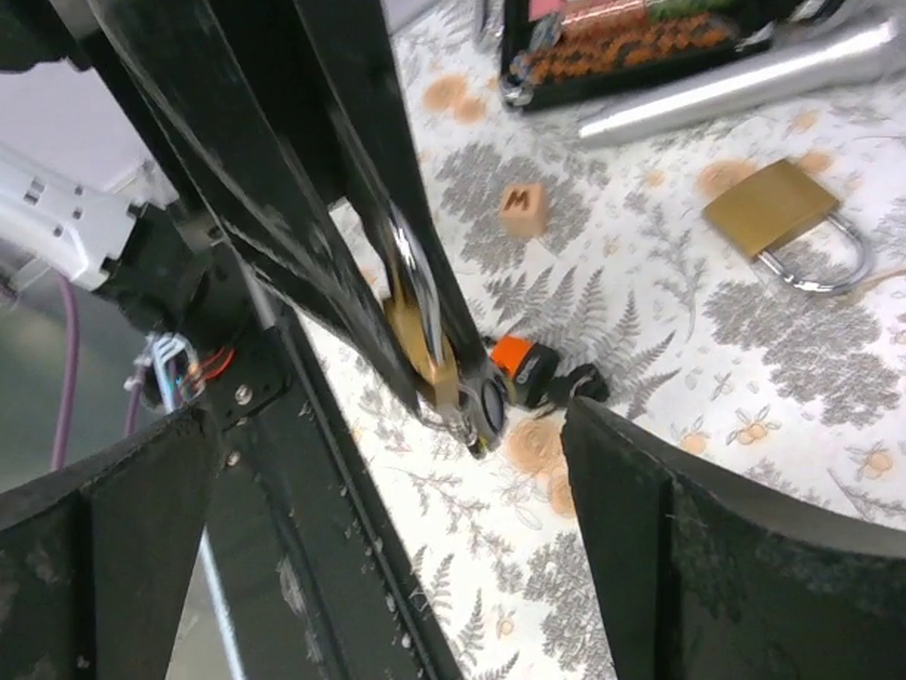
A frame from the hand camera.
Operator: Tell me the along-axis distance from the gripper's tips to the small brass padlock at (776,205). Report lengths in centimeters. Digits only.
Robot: 25.4
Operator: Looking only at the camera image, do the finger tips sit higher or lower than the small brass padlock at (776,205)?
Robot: lower
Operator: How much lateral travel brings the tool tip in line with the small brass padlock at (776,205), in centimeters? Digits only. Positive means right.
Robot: 25.6
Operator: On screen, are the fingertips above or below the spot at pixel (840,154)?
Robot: below
